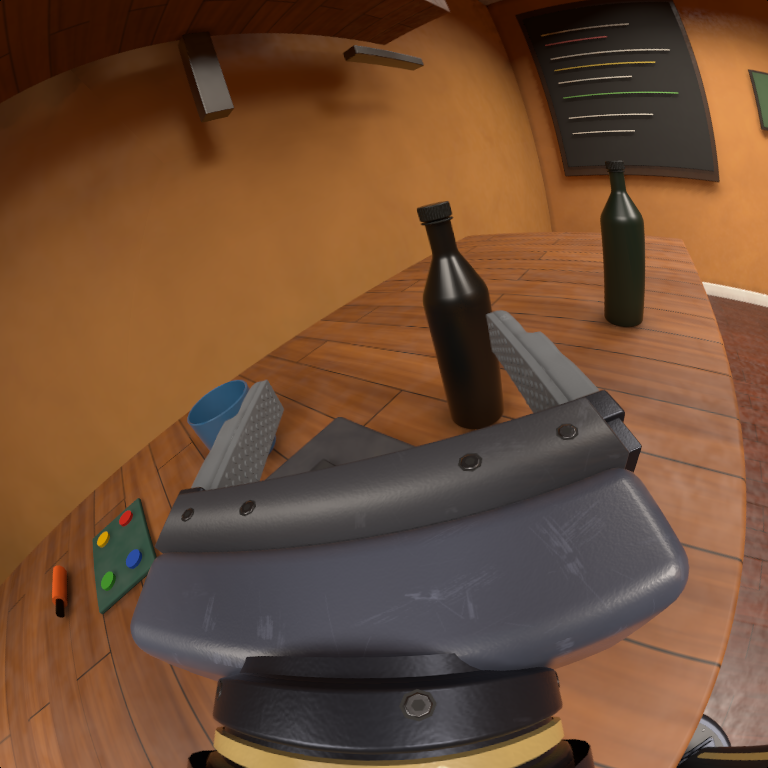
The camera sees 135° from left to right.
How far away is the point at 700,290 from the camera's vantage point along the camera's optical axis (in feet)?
1.415

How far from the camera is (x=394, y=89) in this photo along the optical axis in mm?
1084

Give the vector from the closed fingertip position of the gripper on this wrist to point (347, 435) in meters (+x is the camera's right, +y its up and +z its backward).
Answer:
(-0.034, -0.062, -0.174)

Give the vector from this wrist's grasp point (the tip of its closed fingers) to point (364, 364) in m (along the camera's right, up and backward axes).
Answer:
(-0.031, 0.025, -0.414)

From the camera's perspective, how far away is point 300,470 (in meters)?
0.305

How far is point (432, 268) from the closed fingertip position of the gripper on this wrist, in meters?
0.166

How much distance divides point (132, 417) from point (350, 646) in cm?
95.9

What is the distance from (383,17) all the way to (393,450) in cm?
132.3

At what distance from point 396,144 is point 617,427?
1540 mm

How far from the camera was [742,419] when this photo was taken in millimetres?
938

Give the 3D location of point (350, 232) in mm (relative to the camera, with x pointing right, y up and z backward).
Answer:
(-124, 562, -1120)

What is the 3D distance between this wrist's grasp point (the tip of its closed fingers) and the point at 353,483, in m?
0.096

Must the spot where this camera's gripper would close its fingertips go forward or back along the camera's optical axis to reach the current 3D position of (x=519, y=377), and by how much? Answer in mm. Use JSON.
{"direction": "back", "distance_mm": 40}

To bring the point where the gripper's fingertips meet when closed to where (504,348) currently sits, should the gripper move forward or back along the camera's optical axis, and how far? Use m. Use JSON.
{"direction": "back", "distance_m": 0.031}

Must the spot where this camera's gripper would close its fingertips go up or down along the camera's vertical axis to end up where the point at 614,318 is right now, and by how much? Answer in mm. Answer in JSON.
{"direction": "up", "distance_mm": 95}

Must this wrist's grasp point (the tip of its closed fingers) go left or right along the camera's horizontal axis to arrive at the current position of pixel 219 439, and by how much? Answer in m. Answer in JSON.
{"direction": "left", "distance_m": 0.065}

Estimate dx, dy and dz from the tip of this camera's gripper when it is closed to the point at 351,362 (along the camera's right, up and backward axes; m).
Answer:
(-0.056, 0.030, -0.435)

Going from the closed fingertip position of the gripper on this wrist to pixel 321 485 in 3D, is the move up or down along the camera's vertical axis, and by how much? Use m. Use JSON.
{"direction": "down", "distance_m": 0.031}

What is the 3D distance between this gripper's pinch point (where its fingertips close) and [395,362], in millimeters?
388

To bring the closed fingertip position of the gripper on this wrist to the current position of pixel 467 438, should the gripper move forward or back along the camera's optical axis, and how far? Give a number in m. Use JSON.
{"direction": "back", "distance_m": 0.090}
